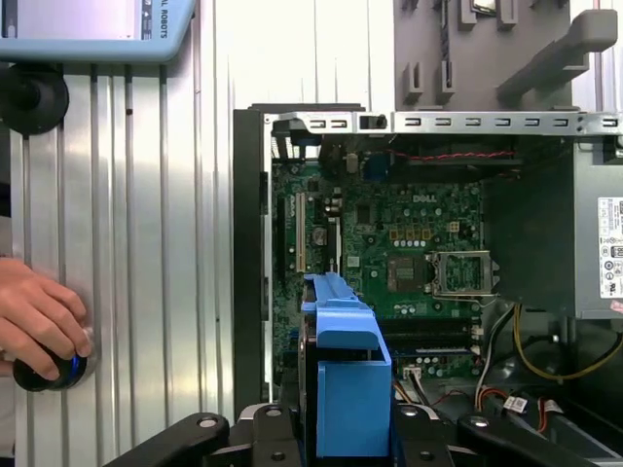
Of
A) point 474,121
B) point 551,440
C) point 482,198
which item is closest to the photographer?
point 474,121

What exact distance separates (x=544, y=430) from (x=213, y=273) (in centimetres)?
37.3

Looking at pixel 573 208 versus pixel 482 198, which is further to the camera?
pixel 482 198

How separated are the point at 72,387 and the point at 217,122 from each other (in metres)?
0.351

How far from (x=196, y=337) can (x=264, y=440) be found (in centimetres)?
37.5

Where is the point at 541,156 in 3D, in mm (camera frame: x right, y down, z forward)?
(201, -71, 331)

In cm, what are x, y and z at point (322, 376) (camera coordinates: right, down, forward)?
(0.4, 4.0, 11.1)

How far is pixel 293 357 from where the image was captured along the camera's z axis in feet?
1.371

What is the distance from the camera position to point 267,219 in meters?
0.279

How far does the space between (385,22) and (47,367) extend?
1.719ft

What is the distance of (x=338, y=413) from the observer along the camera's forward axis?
11.0cm

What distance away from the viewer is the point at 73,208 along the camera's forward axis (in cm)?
44.6

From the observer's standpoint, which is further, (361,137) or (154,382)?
(154,382)

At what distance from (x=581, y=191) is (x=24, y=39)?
0.563 m

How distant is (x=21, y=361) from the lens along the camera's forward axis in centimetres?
39.1

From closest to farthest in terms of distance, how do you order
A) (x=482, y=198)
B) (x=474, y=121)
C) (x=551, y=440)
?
1. (x=474, y=121)
2. (x=551, y=440)
3. (x=482, y=198)

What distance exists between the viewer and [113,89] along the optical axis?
449 mm

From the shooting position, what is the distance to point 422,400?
1.259 feet

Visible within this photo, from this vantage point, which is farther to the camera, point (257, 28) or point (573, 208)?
point (257, 28)

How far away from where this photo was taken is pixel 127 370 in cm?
44.4

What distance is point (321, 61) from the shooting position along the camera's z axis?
453mm

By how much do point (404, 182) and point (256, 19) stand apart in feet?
0.860

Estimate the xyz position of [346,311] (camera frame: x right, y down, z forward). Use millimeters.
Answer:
(12, 24, 125)
